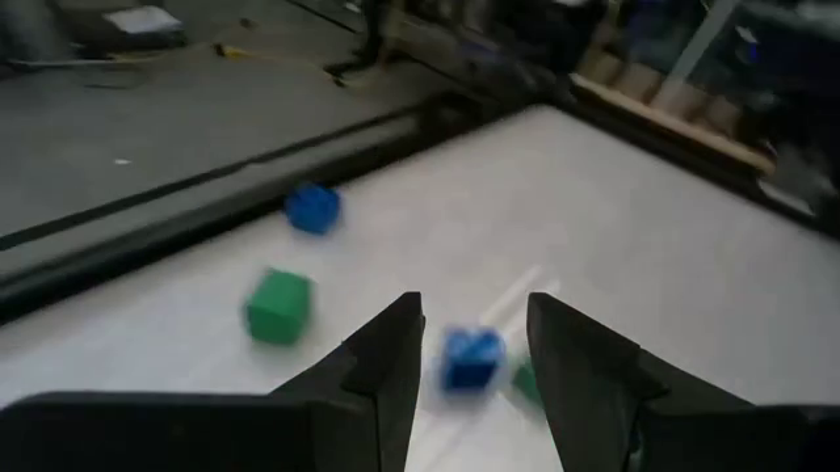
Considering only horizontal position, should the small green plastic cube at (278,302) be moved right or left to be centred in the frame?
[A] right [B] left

A

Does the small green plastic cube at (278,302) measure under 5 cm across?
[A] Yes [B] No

A

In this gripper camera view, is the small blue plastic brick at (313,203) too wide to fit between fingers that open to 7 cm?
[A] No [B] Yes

A

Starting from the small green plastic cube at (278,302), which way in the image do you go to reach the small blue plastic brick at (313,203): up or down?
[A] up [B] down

A

